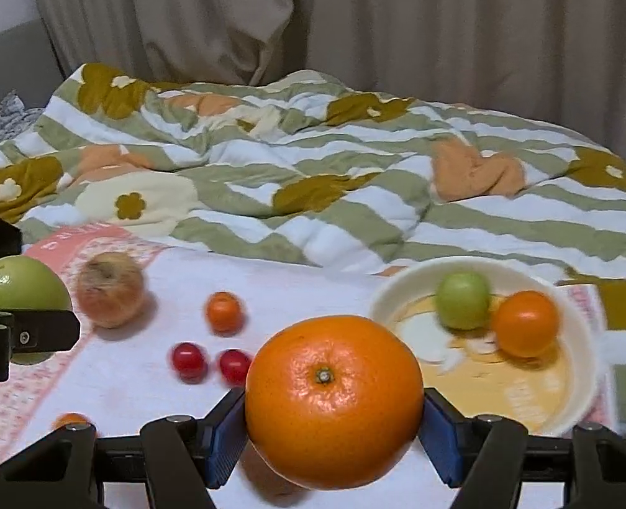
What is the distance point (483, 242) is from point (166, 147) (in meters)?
0.768

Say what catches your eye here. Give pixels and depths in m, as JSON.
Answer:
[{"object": "cream bowl", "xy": [581, 394], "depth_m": 0.303}, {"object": "small tangerine", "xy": [225, 312], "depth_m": 0.402}, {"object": "brownish apple", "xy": [110, 297], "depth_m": 0.391}, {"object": "small green fruit", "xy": [461, 300], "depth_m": 0.370}, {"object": "green apple", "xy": [19, 292], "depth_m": 0.177}, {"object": "small orange fruit", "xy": [525, 322], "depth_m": 0.339}]

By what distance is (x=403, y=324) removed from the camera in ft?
1.317

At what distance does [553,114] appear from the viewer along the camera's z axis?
1.335 m

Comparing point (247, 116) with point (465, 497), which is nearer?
point (465, 497)

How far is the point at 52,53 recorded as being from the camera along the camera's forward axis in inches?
60.69

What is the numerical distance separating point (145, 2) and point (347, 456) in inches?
64.86

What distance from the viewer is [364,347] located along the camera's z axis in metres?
0.121

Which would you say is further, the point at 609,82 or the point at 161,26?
the point at 161,26

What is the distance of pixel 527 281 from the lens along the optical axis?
39.9 cm

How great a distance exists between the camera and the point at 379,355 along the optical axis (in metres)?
0.121

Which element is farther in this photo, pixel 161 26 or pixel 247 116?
pixel 161 26

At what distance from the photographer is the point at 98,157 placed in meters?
1.051

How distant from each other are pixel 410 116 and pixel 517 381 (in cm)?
95.8

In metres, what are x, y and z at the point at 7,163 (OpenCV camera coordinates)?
(-0.838, -0.262, 1.059)

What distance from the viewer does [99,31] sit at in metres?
1.487

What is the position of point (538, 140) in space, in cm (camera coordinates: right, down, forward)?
(58.3, -30.7, 108.8)

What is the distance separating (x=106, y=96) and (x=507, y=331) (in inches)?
47.83
